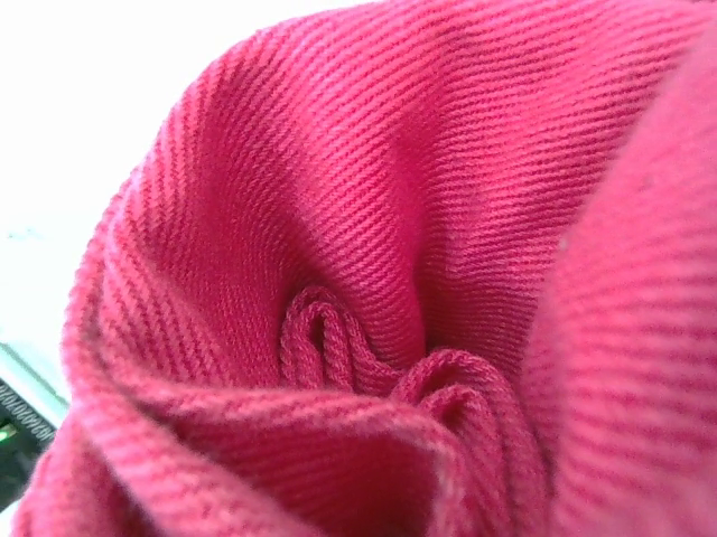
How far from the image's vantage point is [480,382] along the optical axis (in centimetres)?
8.8

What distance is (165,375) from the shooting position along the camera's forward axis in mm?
59

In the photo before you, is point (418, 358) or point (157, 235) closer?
point (157, 235)

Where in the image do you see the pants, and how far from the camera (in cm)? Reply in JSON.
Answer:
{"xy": [370, 224], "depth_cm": 7.9}

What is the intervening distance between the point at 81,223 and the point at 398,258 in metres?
0.12

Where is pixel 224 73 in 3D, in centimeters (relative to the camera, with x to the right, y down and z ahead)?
(-2.1, -3.2, 6.9)

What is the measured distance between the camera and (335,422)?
6.2 centimetres

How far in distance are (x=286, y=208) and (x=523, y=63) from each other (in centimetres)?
4.8

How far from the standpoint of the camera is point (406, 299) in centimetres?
8.7

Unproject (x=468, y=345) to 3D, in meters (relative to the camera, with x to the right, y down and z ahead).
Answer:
(0.024, 0.016, 0.096)

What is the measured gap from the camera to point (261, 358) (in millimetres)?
81

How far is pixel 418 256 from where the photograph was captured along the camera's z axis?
88 mm

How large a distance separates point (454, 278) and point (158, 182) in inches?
2.24

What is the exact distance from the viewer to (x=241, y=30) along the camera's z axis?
88 millimetres

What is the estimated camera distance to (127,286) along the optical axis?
60 mm

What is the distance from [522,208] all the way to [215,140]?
0.176 feet

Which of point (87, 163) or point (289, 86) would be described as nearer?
point (289, 86)

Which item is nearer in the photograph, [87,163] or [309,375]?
[309,375]
